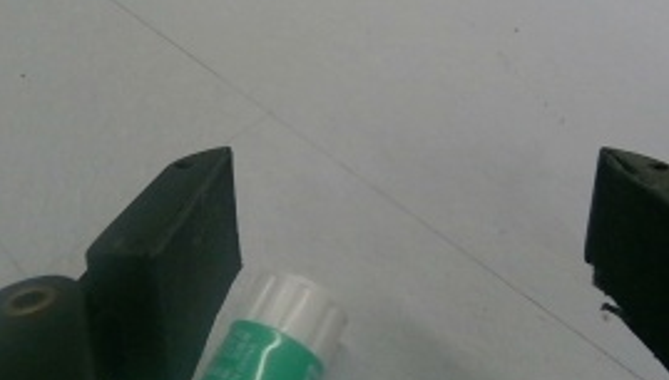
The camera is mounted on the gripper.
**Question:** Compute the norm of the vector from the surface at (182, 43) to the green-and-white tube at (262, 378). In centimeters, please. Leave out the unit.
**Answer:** 15.4

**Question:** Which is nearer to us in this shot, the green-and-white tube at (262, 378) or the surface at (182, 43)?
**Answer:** green-and-white tube at (262, 378)

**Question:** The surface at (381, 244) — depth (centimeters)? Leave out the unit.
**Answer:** 16.8

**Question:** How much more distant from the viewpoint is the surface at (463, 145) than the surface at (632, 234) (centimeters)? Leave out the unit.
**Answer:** 10.7

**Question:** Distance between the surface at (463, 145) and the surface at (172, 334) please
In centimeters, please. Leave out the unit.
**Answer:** 13.9

